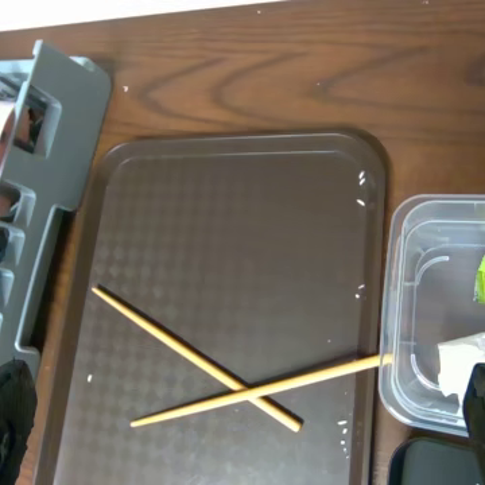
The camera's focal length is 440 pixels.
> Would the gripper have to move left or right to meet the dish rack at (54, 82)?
left
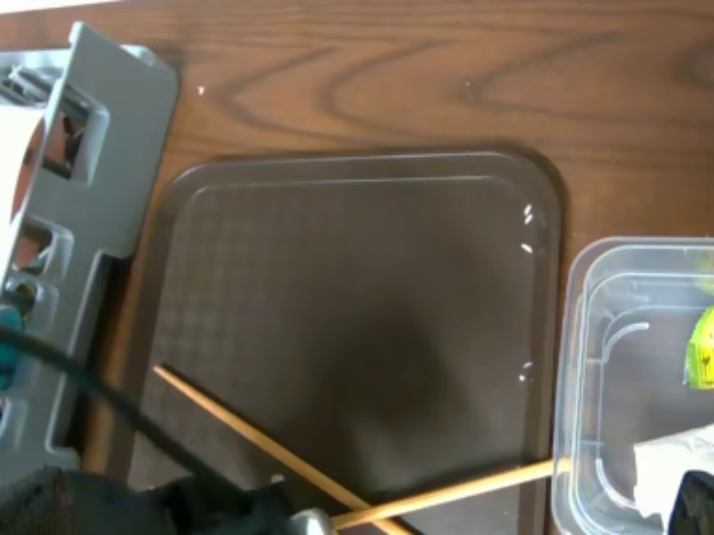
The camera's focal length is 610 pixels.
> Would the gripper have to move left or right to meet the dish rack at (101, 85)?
left
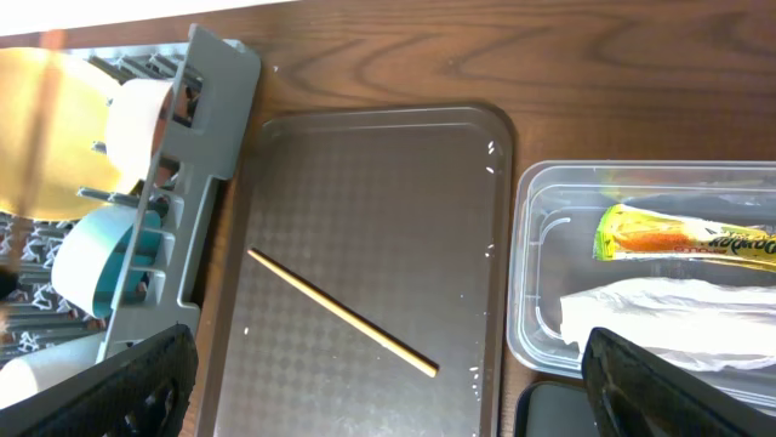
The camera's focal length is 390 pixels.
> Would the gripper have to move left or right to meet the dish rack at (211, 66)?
left
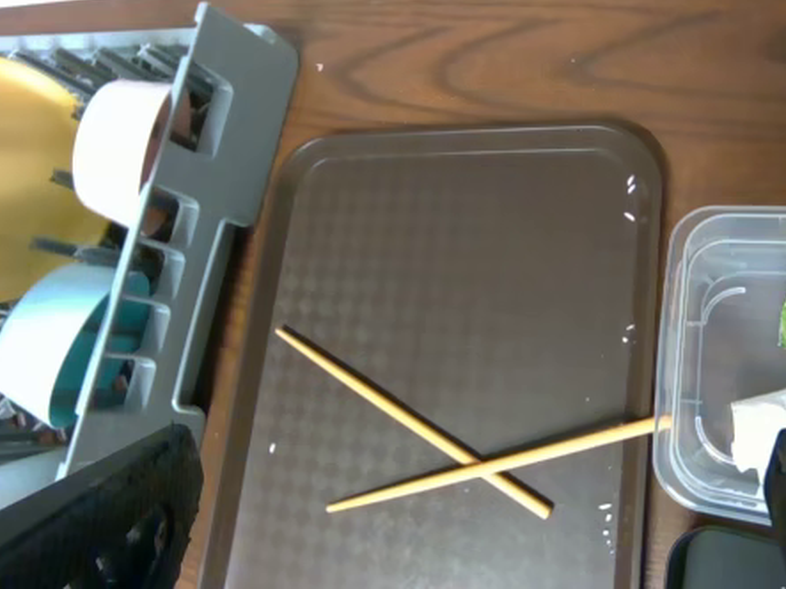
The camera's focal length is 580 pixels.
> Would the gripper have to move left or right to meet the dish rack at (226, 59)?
left
